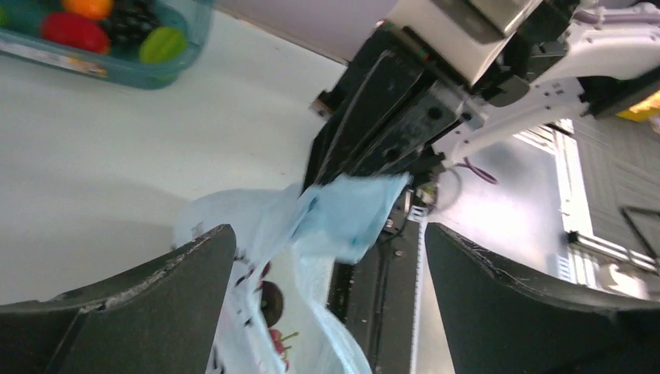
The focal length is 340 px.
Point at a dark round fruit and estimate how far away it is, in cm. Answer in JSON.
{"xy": [271, 292], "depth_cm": 45.9}
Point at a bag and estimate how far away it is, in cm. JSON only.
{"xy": [317, 227], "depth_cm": 18.0}
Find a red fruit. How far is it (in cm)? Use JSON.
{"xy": [69, 30], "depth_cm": 45.0}
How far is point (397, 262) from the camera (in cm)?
57.3
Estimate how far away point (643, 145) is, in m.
2.612
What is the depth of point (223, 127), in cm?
55.6
